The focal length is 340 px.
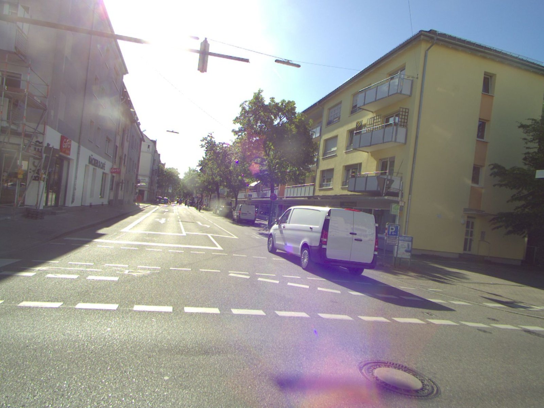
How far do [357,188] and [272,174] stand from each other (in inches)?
281

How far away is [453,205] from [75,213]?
22.7 m

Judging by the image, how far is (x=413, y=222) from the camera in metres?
19.9

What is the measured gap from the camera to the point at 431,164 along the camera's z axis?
2019cm

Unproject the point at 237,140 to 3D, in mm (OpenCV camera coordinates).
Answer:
(-2737, -4739, 26296)

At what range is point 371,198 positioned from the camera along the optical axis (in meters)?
21.0

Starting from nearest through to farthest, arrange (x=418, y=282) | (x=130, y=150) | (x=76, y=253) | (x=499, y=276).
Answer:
(x=76, y=253)
(x=418, y=282)
(x=499, y=276)
(x=130, y=150)

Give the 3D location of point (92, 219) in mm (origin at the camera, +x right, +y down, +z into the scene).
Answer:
(-9907, 806, 18055)

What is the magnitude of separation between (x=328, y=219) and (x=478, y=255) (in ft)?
54.5

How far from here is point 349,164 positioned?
2627cm

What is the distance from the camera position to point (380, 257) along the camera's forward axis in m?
9.48

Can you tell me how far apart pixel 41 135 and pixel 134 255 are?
28.5ft

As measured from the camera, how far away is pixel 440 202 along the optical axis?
20.4 meters

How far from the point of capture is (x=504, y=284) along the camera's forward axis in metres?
12.7

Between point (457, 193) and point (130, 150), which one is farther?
point (130, 150)

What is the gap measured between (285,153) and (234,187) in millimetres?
17129

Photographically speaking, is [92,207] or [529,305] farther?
[92,207]

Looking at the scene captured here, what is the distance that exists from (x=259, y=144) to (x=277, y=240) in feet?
52.3

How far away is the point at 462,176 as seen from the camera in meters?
20.8

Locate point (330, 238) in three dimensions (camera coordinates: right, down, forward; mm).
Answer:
(1550, 891, 8996)

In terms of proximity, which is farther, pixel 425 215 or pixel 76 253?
pixel 425 215

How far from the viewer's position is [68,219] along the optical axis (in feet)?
52.7

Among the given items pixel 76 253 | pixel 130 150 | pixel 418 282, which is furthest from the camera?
pixel 130 150
